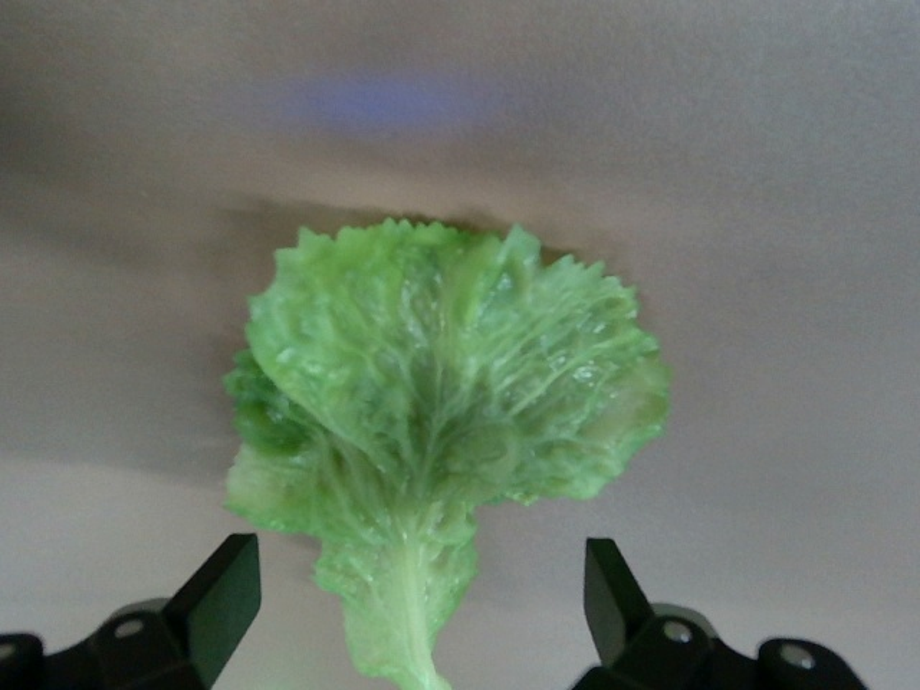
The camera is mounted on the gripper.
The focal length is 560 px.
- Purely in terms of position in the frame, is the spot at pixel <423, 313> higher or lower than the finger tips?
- Higher.
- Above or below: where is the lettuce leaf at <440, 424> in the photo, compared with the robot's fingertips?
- Above.
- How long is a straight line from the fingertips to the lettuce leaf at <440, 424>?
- Around 1.8 inches.
